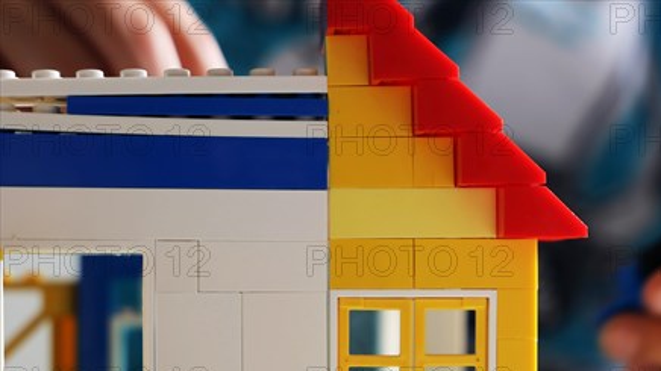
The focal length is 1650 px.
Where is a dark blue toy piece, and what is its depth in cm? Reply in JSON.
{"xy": [203, 108], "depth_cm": 31.6}
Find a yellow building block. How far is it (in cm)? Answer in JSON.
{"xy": [411, 214], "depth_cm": 31.8}
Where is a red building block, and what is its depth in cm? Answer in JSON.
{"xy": [535, 215], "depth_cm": 31.7}
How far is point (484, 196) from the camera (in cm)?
31.8
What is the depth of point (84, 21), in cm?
35.3
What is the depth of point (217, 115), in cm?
31.7
